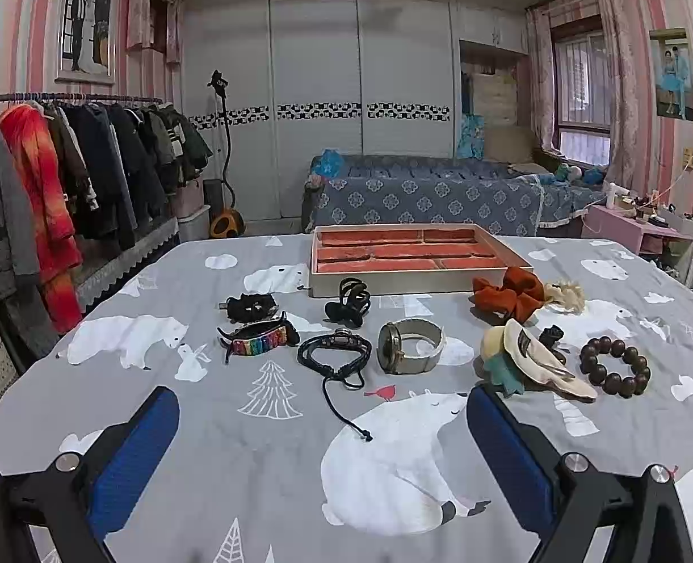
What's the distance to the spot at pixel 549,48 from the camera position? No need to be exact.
~263cm
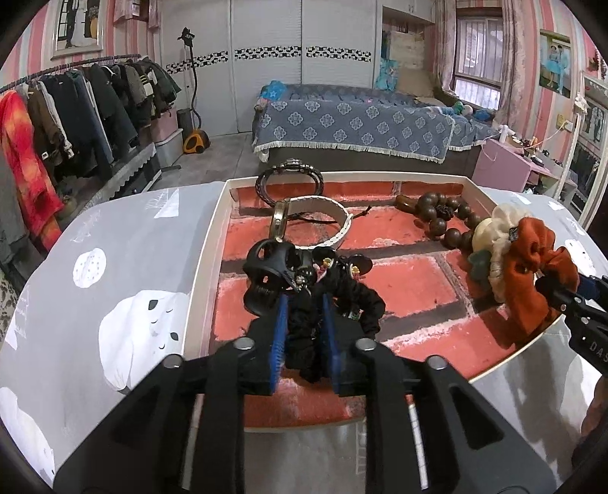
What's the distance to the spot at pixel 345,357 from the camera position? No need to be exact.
~7cm
